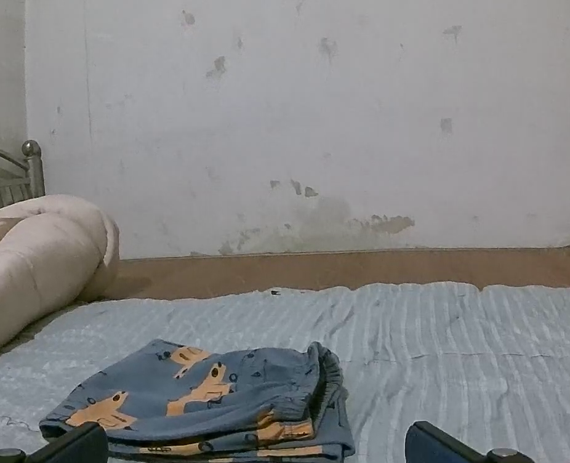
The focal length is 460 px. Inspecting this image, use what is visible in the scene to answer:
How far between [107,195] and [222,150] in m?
0.55

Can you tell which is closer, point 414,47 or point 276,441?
point 276,441

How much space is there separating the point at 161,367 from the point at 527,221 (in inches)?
54.11

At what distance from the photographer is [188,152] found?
5.606ft

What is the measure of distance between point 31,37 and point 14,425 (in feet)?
6.89

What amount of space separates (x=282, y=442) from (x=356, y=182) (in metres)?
1.32

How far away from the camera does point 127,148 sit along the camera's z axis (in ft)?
5.82

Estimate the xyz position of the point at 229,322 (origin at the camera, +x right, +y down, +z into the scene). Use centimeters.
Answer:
(-8.2, 13.3, 66.6)

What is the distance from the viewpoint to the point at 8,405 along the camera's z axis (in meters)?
0.41

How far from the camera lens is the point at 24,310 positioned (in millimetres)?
687

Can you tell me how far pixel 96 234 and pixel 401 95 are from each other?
105.6 centimetres

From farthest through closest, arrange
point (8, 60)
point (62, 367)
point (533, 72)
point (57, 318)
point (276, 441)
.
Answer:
point (8, 60)
point (533, 72)
point (57, 318)
point (62, 367)
point (276, 441)

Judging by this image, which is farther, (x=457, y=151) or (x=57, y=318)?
(x=457, y=151)

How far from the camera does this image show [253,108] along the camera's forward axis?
5.319ft

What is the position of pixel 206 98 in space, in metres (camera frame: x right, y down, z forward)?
(-0.284, -0.504, 1.662)

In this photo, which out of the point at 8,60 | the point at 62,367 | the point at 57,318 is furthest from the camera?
the point at 8,60

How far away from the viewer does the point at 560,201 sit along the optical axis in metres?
1.37

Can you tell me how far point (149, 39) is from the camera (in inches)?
66.51

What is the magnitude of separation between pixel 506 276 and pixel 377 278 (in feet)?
1.07

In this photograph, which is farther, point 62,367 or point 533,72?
point 533,72

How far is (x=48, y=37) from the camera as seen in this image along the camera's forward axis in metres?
1.82

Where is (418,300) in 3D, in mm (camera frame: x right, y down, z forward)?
(193, 94, 639)

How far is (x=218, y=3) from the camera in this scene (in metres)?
1.60
